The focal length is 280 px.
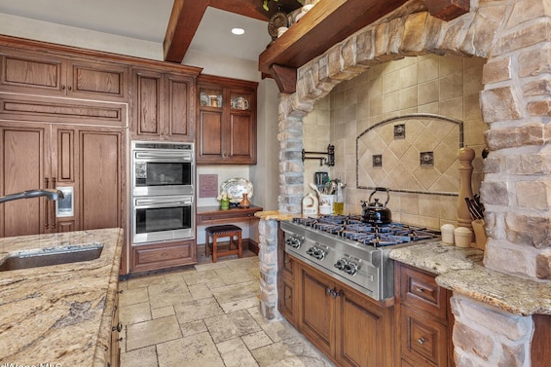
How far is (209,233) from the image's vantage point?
13.6ft

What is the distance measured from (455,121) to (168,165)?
3.04 metres

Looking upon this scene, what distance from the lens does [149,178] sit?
345cm

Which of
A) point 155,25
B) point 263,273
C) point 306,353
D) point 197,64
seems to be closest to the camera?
point 306,353

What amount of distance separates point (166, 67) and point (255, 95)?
136 centimetres

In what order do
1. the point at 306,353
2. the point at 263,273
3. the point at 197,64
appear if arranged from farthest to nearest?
1. the point at 197,64
2. the point at 263,273
3. the point at 306,353

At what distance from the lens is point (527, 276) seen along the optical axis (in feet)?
3.33

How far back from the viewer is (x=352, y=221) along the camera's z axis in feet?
7.27

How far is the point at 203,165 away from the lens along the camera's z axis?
14.6 feet

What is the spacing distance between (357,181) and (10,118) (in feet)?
11.7

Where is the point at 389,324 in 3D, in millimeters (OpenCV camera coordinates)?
(599, 738, 1506)

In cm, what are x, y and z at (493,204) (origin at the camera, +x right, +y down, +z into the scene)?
(85, 8, 111)

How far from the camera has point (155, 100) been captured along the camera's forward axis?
11.4 ft

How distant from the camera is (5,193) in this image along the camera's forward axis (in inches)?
116

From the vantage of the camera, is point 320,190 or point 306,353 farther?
point 320,190

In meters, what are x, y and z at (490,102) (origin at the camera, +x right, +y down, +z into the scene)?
(0.83, -0.31, 1.09)

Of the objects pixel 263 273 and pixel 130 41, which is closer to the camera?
pixel 263 273

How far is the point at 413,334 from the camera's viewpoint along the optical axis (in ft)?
4.60

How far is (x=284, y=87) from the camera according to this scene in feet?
8.12

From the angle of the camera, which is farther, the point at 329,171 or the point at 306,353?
the point at 329,171

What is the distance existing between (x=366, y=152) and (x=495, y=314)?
68.4 inches

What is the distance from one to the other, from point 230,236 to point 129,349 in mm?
2174

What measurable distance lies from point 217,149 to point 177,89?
3.20ft
